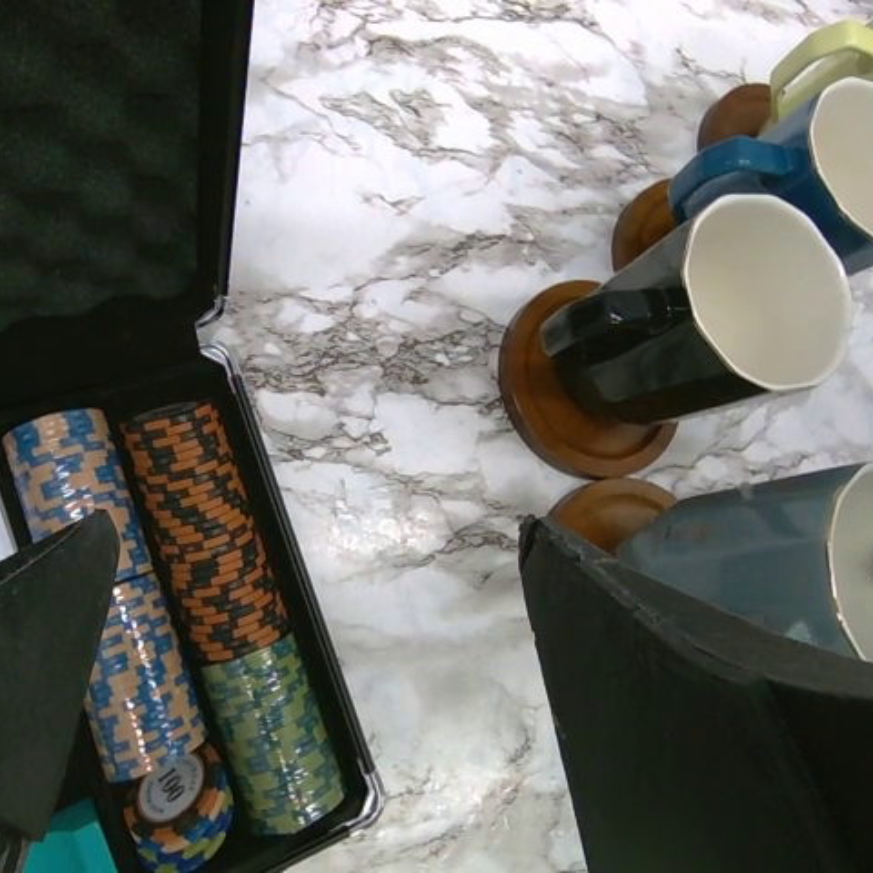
How far is the black case at <0, 180> located from the dark blue cup at <841, 159>?
0.340 metres
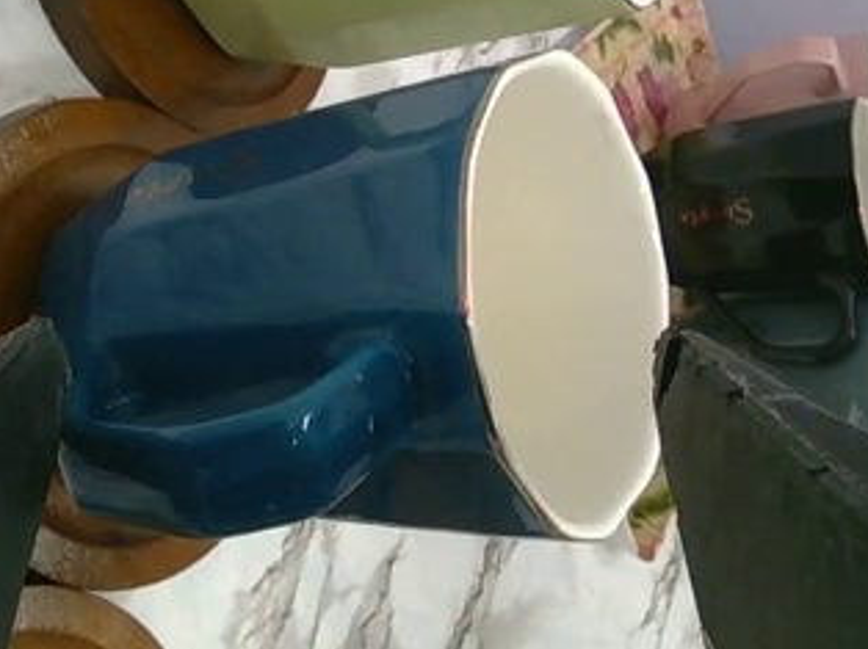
How far is the pink cup at <803, 70> located from the dark blue cup at <380, 310>?
0.402 metres
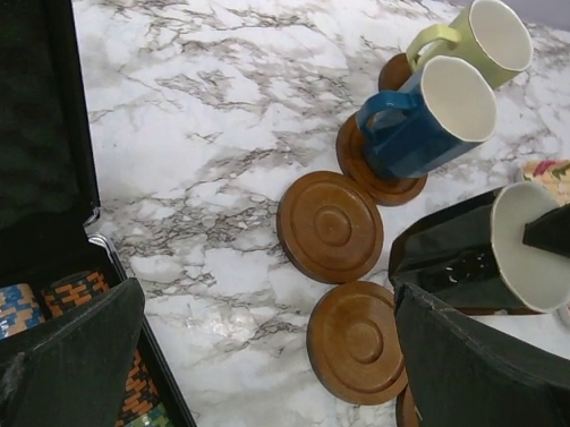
How far is the pale yellow-green cup at <488, 36> located from the dark blue cup at <420, 125>?
0.143 metres
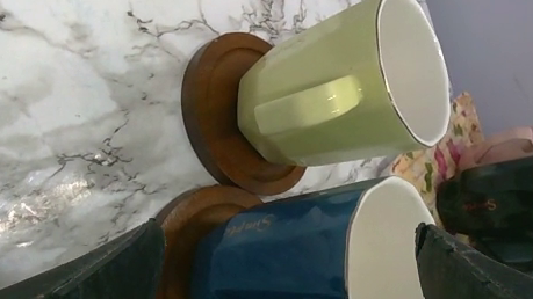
How far is the dark blue cup at <305, 281> located from the pale yellow-green ceramic mug at <354, 89>?
0.090 metres
